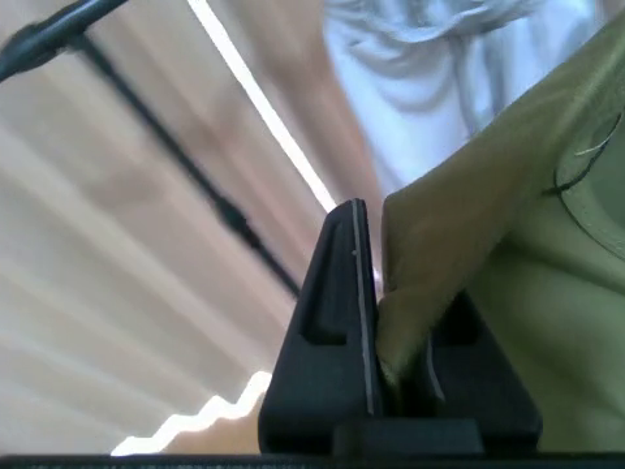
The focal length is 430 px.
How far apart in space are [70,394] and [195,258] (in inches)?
24.11

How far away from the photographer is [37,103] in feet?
2.48

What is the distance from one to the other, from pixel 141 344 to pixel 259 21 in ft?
2.90

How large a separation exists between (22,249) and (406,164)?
0.80 meters

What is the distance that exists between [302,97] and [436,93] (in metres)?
0.33

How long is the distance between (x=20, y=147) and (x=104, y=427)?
39.40 inches

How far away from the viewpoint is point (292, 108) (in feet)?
2.75

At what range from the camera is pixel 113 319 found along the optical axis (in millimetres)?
1110

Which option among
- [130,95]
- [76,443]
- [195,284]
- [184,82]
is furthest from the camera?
[76,443]

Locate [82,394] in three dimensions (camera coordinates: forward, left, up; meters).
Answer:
(1.275, 0.659, -0.459)

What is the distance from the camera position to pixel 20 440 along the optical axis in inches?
53.67

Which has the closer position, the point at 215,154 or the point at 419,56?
the point at 419,56

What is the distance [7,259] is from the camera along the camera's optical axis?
36.89 inches

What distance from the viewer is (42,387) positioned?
1.22 m

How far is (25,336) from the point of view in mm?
1085

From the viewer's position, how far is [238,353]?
1319 mm

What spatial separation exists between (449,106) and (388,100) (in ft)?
0.35

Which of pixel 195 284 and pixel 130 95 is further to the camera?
pixel 195 284

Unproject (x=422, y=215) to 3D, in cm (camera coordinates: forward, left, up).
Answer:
(9.3, -2.4, 0.4)

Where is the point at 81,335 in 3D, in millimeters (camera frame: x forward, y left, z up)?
(1120, 581, -254)

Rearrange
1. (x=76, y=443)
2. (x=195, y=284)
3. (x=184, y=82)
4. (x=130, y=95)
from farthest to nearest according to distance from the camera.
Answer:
(x=76, y=443), (x=195, y=284), (x=184, y=82), (x=130, y=95)

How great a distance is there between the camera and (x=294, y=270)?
1124 mm

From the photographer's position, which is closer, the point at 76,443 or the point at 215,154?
the point at 215,154
